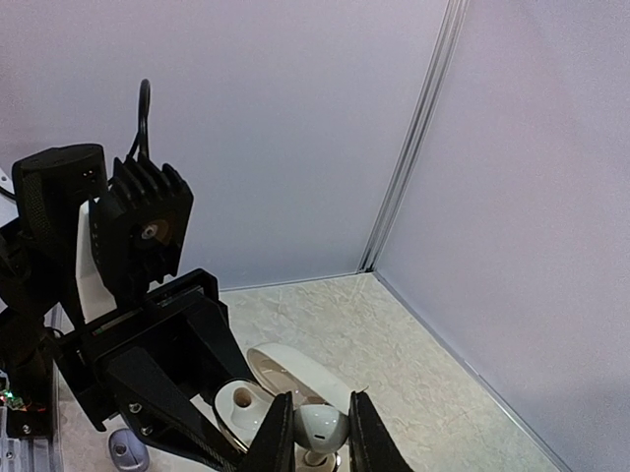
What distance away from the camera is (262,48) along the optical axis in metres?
0.485

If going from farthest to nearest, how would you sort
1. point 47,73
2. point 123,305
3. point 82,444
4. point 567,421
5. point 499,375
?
point 499,375 > point 567,421 > point 47,73 > point 82,444 > point 123,305

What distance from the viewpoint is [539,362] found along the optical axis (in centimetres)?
49.9

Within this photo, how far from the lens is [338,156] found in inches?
26.74

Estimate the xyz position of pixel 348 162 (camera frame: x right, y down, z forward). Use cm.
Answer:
(6.9, -15.3, 70.2)

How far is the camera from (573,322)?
0.448 meters

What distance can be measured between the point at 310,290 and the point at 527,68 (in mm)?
641

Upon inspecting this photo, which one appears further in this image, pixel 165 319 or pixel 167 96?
pixel 167 96

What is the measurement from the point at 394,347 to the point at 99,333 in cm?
58.4

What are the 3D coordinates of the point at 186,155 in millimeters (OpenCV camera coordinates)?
(-215, -130, 518)

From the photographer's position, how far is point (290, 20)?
0.478 metres

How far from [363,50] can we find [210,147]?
341 millimetres

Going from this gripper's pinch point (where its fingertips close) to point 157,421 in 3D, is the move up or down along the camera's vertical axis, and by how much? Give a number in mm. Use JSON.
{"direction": "down", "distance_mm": 39}

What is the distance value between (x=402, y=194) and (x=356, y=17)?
426 mm

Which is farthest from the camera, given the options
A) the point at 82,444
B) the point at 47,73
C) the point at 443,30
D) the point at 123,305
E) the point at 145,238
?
the point at 443,30

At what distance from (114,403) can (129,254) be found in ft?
0.319

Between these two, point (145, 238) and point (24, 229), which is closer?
point (145, 238)

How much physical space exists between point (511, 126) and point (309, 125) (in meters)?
0.388

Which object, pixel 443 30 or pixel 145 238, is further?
pixel 443 30

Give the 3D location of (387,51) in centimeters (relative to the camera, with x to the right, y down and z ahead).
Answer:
(14.3, -36.9, 59.9)

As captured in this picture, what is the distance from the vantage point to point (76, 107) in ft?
1.255

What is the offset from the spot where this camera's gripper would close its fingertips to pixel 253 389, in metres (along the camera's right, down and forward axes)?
(-0.025, 0.005, 0.022)

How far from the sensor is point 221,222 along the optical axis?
2.038 ft

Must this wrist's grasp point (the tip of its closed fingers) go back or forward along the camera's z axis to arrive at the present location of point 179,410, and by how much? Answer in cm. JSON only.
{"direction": "forward", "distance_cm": 2.0}

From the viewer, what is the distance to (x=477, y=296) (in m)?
0.625

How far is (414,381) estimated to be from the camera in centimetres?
55.4

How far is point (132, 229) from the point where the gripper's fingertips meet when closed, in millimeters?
85
